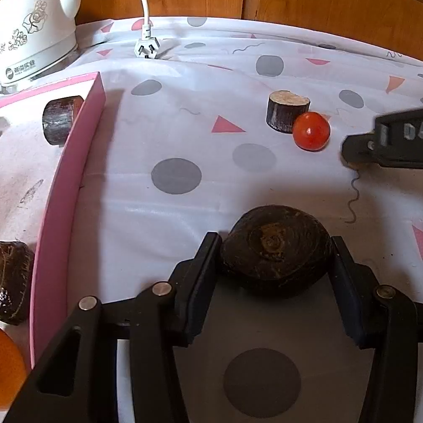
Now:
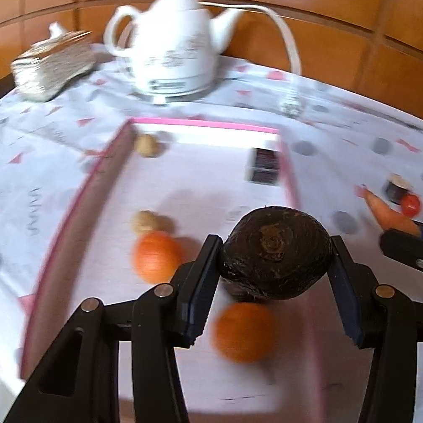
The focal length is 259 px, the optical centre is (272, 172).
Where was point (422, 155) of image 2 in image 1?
[334, 68]
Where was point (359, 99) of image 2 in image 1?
[249, 25]
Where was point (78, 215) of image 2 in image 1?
out of view
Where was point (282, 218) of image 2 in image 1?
moved
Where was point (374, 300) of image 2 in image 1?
on the gripper
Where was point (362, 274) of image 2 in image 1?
on the gripper
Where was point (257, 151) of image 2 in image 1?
[53, 102]
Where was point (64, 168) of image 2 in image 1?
out of view
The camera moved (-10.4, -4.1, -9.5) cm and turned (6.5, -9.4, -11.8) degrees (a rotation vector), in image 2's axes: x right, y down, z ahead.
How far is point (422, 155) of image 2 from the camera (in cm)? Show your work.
Match in image 1: (334, 68)
Lens distortion: too large to triangulate
Estimated depth ≈ 36.8 cm
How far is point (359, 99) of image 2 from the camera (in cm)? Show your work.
Match in image 1: (249, 25)
Lens distortion: too large to triangulate
Estimated depth ≈ 46.8 cm
